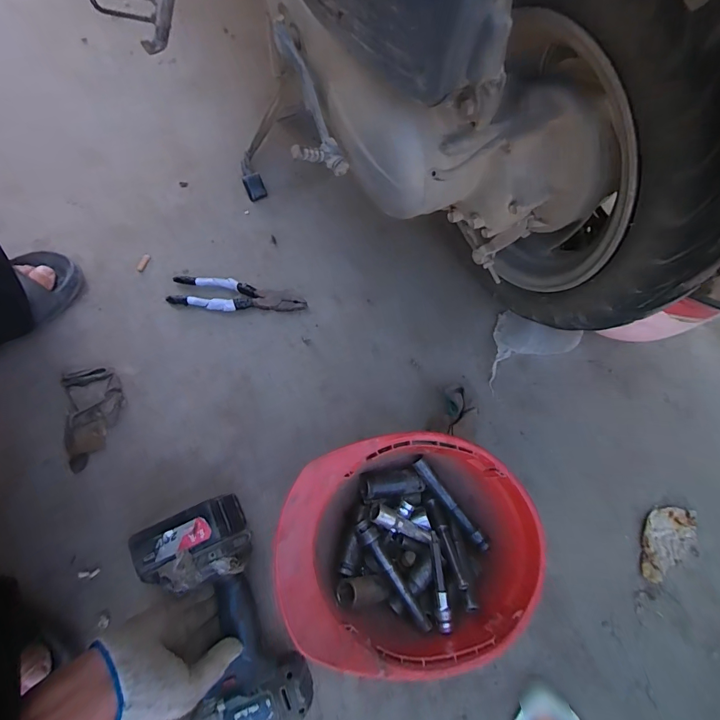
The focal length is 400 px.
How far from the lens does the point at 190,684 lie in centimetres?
37.6

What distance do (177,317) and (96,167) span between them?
30.6 centimetres

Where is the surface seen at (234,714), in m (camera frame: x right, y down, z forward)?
(-0.130, 0.367, 0.419)

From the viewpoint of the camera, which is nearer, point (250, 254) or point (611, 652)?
point (611, 652)

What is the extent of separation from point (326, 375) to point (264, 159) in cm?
39.6

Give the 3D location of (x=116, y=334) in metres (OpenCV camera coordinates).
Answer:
(-0.356, -0.037, 0.590)

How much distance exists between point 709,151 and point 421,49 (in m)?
0.207

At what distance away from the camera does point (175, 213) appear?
657 millimetres

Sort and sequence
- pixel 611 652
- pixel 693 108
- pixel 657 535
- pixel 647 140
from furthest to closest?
1. pixel 657 535
2. pixel 611 652
3. pixel 647 140
4. pixel 693 108

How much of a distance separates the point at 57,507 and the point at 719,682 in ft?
2.713

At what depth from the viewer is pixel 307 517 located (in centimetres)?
38.1

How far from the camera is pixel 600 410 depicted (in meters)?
0.594

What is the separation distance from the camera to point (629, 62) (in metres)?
0.290

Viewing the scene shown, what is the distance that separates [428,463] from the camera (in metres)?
0.488

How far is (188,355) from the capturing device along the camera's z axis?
592 mm

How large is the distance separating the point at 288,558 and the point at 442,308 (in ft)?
1.365

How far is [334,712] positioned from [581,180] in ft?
2.170

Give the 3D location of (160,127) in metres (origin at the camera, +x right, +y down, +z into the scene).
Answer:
(-0.346, -0.404, 0.702)

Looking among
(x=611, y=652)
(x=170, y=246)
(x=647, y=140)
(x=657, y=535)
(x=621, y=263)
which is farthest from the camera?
(x=170, y=246)

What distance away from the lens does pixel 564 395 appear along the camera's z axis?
59.9 cm

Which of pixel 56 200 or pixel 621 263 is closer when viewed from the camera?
pixel 621 263

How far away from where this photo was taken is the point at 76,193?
64.7cm

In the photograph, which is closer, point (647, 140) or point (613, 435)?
point (647, 140)
